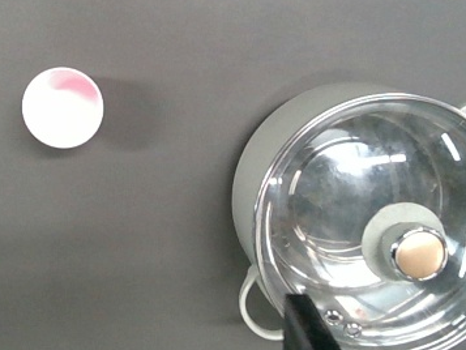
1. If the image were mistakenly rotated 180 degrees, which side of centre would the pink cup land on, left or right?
Right.
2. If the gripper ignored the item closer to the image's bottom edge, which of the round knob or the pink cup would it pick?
The pink cup.
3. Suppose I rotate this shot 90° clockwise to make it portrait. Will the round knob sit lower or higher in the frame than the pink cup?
Lower.
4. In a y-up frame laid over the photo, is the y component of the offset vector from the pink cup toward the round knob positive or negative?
Negative.
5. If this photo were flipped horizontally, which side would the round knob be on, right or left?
Left.
